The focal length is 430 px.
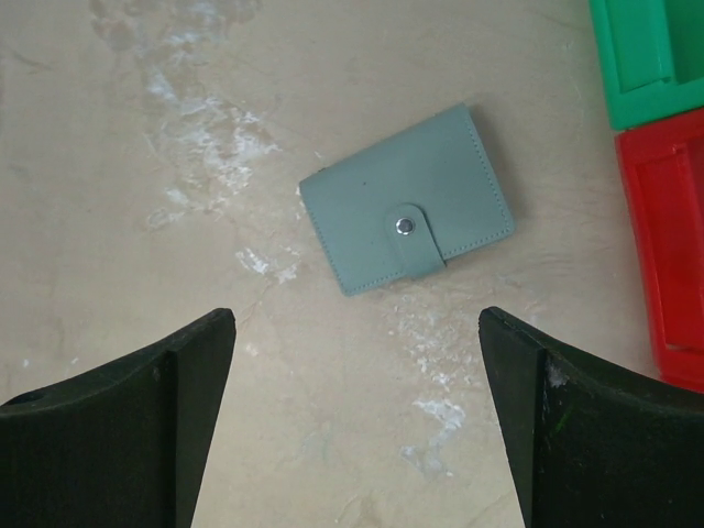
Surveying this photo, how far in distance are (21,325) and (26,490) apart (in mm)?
382

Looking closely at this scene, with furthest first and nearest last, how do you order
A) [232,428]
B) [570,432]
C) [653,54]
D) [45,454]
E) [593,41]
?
[232,428] > [593,41] > [653,54] > [570,432] > [45,454]

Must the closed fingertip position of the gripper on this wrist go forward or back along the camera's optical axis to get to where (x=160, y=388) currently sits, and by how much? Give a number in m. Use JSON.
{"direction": "back", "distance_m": 0.055}

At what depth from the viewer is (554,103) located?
0.752ft

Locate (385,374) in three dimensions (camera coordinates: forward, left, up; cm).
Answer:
(28.2, -1.7, -6.8)

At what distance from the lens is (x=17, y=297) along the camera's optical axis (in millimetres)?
355

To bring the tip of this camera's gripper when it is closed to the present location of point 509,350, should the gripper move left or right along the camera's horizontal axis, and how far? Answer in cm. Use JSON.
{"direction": "right", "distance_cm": 4.3}

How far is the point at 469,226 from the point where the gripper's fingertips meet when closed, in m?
0.109

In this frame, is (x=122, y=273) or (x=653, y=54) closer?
(x=653, y=54)

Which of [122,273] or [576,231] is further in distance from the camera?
[122,273]

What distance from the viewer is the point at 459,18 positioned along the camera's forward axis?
0.234 meters

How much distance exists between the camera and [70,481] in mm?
67

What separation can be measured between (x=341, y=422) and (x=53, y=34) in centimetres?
33.9

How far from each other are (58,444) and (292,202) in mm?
225

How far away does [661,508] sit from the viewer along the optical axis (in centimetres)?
6.4

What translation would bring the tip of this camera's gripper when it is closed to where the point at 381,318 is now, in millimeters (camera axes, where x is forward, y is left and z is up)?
(127, -15, -15)

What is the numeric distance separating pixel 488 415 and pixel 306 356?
0.124 m

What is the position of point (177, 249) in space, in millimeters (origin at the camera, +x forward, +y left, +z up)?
(306, 129, 15)

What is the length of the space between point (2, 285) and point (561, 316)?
0.429m

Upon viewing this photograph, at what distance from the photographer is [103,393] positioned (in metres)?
0.077

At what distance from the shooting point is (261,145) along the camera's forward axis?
0.276m

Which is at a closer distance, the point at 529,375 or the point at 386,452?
the point at 529,375

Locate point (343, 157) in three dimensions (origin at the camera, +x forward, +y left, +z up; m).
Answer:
(0.264, 0.009, 0.068)

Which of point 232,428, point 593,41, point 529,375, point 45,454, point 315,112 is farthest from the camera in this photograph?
point 232,428

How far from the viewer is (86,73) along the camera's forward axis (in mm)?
300

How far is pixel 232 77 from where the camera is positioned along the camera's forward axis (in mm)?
273

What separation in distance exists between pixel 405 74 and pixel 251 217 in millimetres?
131
